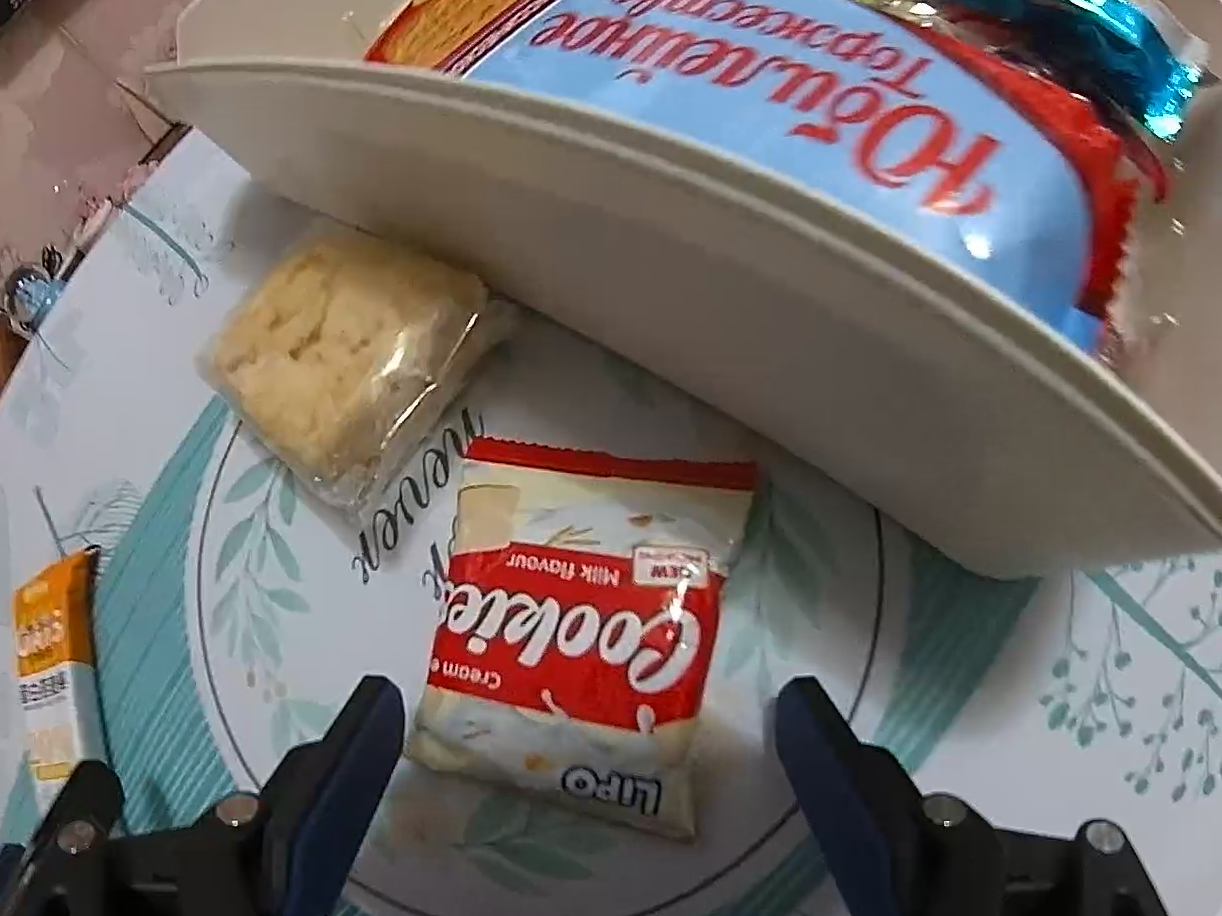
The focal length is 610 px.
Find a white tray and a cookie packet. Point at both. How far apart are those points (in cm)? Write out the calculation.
White tray: pixel (844, 341), depth: about 7.3 cm
Cookie packet: pixel (589, 566), depth: about 12.5 cm
Gap in the image plane: about 4.7 cm
Depth gap = 12.5 - 7.3 = 5.2 cm
Distance = sqrt(gap in the image plane^2 + depth gap^2) = sqrt(4.7^2 + 5.2^2) = 7.0 cm
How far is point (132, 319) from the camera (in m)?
0.186
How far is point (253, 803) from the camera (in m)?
0.071
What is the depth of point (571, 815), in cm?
11.5
